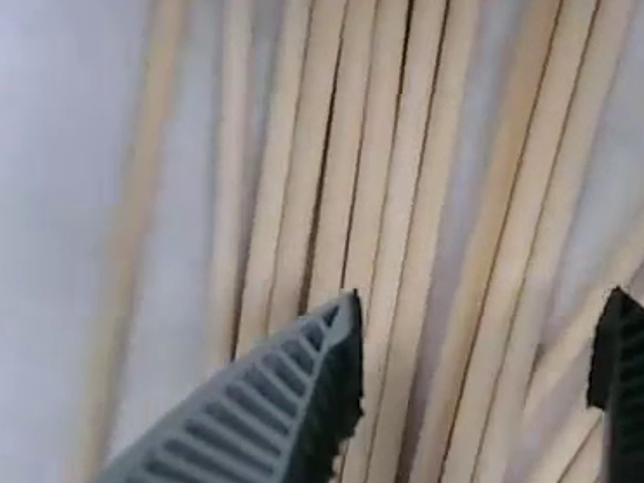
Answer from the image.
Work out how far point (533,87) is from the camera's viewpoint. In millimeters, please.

139mm.

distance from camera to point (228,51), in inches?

5.9in.

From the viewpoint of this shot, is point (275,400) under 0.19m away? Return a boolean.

True

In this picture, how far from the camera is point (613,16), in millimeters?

132mm.

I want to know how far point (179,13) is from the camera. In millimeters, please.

151mm.

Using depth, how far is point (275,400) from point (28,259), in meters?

0.092m.

